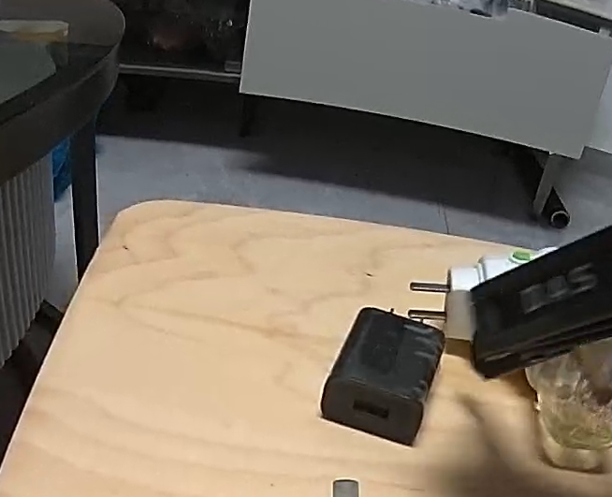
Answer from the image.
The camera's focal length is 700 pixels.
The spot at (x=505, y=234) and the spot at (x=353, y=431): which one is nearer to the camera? The spot at (x=353, y=431)
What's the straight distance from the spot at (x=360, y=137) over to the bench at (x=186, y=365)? 132.5cm
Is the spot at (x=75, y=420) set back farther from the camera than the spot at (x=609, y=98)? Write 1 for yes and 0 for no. 0
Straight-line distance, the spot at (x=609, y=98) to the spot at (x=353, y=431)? 157.1cm
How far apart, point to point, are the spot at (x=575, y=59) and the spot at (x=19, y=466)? 111.2cm
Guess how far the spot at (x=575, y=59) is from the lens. 109.0cm
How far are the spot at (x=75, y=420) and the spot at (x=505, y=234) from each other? 114.7cm
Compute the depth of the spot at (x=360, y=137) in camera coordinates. 153.6cm
